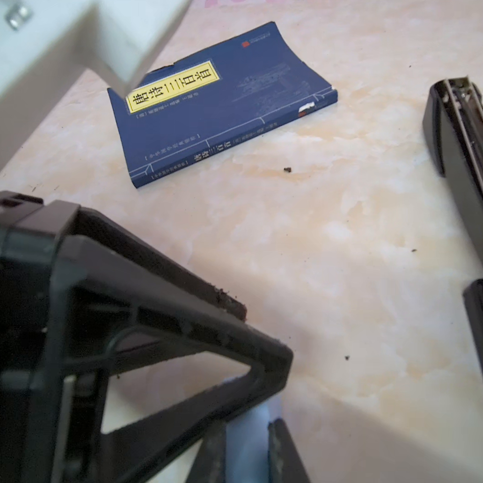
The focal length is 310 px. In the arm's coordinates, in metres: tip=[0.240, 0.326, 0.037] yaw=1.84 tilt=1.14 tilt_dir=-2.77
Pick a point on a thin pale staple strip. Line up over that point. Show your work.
Thin pale staple strip: pixel (247, 478)
Spot straight below the gripper: (243, 440)
Error right in the image ~ 0.002 m
Error up in the image ~ -0.010 m
Image right, in the arm's axes = (cos(yaw), sin(yaw)) = (cos(1.84), sin(1.84)) = (-0.266, 0.964)
Image up, in the arm's axes = (-sin(yaw), cos(yaw)) = (-0.964, -0.266)
Move = error right * image right + error up * image up = 0.002 * (-0.266, 0.964) + (-0.010) * (-0.964, -0.266) = (0.009, 0.005) m
Goal = tip + move = (0.240, 0.326) + (0.009, 0.005) = (0.249, 0.331) m
Length of the move = sqrt(0.009**2 + 0.005**2) = 0.010 m
Lined up before moving (within 0.02 m)? 0.010 < 0.02, so yes
